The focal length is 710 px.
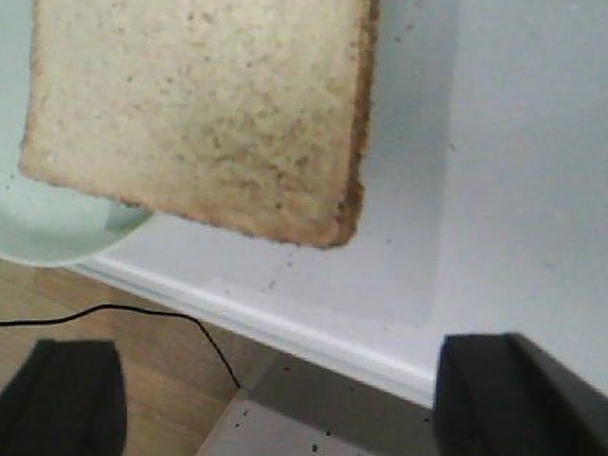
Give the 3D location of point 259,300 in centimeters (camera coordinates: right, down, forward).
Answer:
(-1.4, 2.3, 22.5)

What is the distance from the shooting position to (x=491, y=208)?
18.6cm

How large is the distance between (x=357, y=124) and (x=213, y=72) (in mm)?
43

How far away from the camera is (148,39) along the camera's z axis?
0.193 metres

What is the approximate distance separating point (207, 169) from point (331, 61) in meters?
0.045

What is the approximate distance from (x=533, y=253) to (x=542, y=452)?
0.329 ft

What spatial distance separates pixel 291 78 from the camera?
0.573 ft

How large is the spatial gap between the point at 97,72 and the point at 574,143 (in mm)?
130

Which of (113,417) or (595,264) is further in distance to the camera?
(595,264)

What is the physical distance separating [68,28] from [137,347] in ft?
4.123

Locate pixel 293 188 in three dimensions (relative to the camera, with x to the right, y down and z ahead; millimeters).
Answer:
(-3, -10, 177)

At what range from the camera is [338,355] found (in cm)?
21.4

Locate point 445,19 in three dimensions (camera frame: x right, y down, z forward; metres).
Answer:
(0.037, -0.054, 0.186)

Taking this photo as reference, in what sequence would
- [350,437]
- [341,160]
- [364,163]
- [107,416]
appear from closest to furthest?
1. [107,416]
2. [341,160]
3. [364,163]
4. [350,437]

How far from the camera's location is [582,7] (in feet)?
0.556

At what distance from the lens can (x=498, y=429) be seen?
0.092 m

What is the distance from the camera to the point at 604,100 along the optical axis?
0.170 m

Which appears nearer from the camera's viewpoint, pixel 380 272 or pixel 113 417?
pixel 113 417

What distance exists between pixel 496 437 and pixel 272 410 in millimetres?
646

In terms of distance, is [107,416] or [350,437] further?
[350,437]

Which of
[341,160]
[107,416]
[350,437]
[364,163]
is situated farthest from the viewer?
[350,437]

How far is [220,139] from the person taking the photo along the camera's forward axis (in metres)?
0.186

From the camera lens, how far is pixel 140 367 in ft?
4.615
